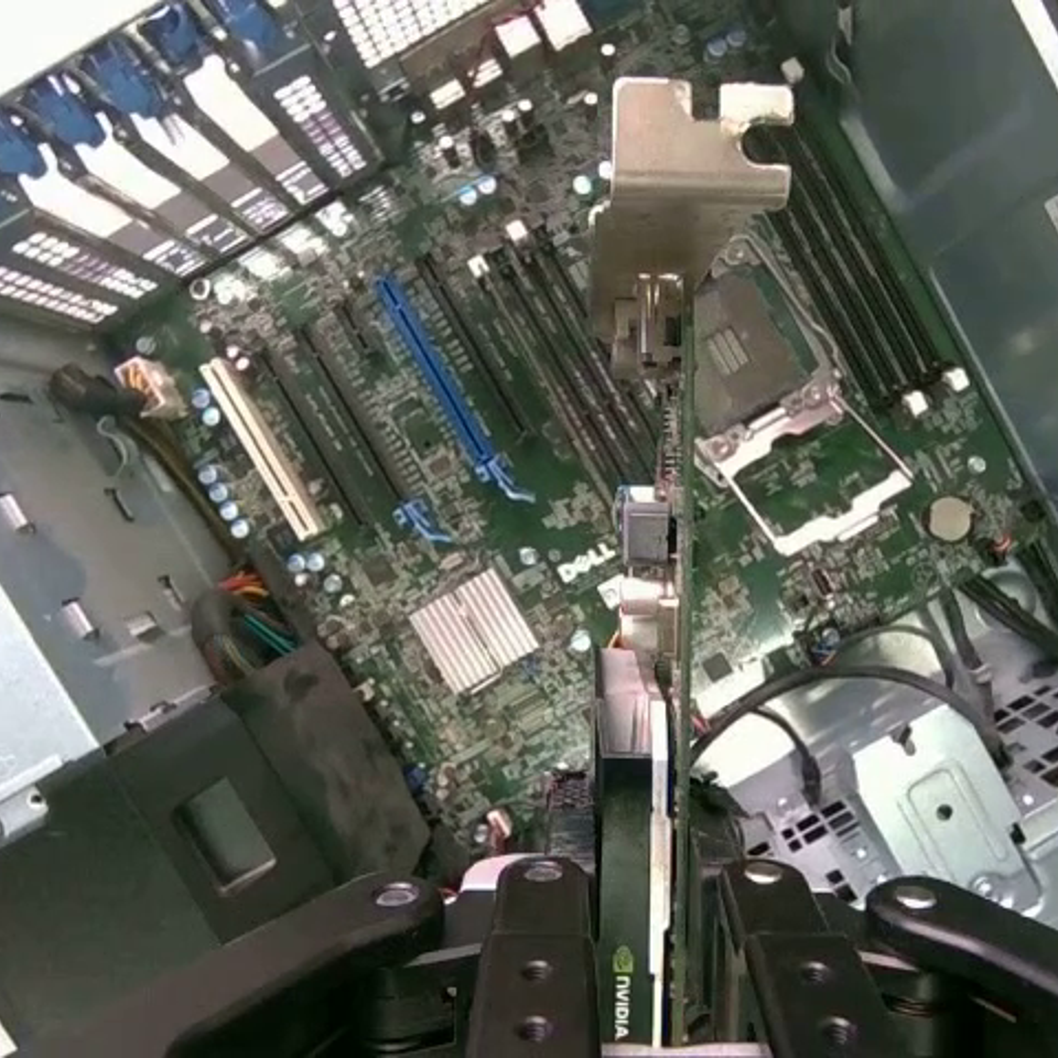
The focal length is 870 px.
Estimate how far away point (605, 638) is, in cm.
39.2
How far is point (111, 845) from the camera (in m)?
0.246
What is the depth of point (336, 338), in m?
0.381
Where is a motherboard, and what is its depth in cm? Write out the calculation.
Pixel: (408, 428)
Opposite edges: (286, 575), (891, 225)
Apparent span = sqrt((891 - 286)**2 + (575 - 225)**2) = 699 px
True span ~ 30.8 cm
Distance from the camera = focal length * true span / apparent span = 870 * 30.8 / 699 = 38.3 cm
